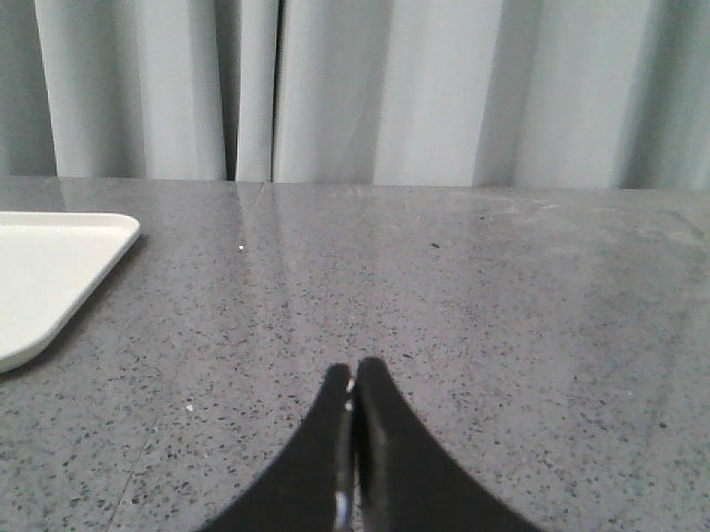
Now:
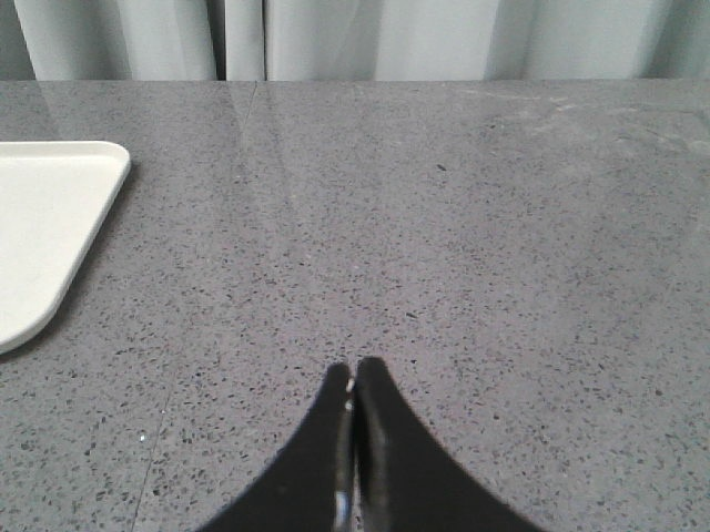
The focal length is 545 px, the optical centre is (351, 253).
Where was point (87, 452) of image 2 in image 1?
[65, 463]
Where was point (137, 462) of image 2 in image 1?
[117, 473]
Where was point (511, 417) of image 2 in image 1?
[513, 443]
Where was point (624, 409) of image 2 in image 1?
[629, 438]
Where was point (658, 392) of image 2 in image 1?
[662, 425]
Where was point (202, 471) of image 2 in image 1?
[186, 483]
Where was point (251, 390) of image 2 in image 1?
[242, 414]
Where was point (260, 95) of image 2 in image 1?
[265, 191]
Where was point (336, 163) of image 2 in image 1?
[335, 240]
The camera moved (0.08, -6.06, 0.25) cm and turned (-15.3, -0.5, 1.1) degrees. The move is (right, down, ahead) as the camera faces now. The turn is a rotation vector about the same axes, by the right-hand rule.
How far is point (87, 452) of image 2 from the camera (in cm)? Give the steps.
Same point in image 1: (65, 463)
Lens distortion: small
With the camera's turn undone = (65, 463) rotated by (15.3, 0.5, -1.1) degrees = (91, 312)
Disparity in y = 312 − 452 = -140 px
Pixels from centre = 312 − 253 = 59 px
Depth = (focal length × move down − pixels from centre × move ahead) ÷ disparity = (545 × (-6.06) − 59 × 0.25) ÷ (-140) = (-3302.7 − 14.75) ÷ (-140) = -3317.45 ÷ (-140) = 23.7 cm
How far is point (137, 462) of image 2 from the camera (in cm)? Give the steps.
Same point in image 1: (117, 473)
Lens distortion: small
With the camera's turn undone = (117, 473) rotated by (15.3, 0.5, -1.1) degrees = (141, 320)
Disparity in y = 320 − 462 = -142 px
Pixels from centre = 320 − 253 = 67 px
Depth = (focal length × move down − pixels from centre × move ahead) ÷ disparity = (545 × (-6.06) − 67 × 0.25) ÷ (-142) = (-3302.7 − 16.75) ÷ (-142) = -3319.45 ÷ (-142) = 23.4 cm
